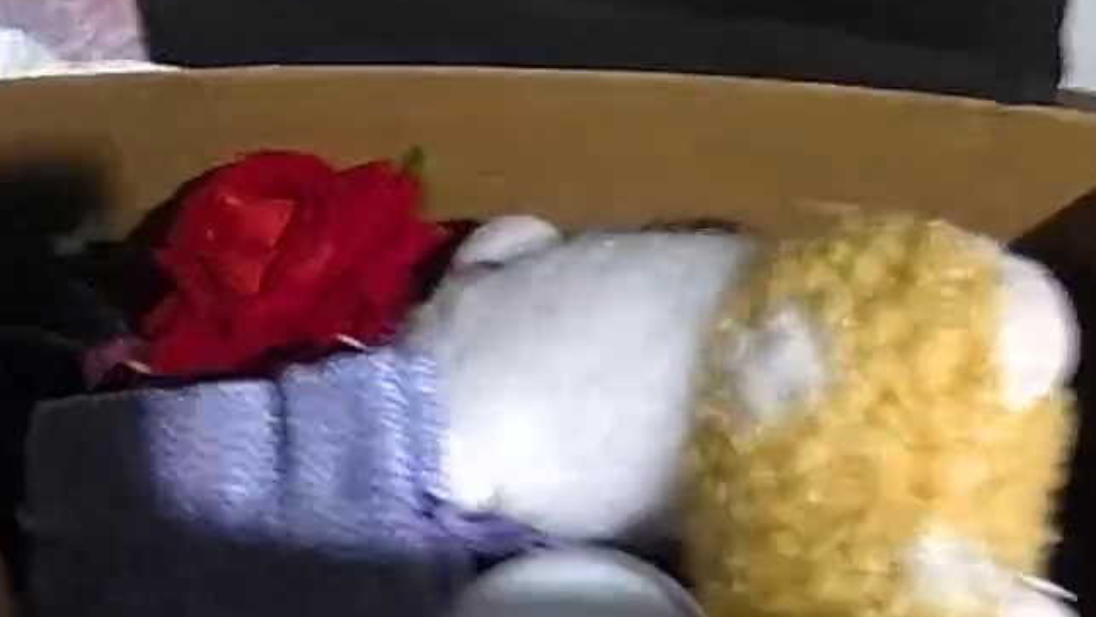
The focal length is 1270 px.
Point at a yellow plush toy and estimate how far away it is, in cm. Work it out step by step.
Position in the image: (876, 466)
Endpoints: (684, 490), (1061, 490)
Size in the image = 1061 - 684 = 377 px
Real size ≈ 5.3 cm
Distance from the camera = focal length × real size / size in the image = 1270 × 5.3 / 377 = 17.9 cm
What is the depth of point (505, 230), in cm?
22.3
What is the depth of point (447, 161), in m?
0.24
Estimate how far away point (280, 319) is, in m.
0.22
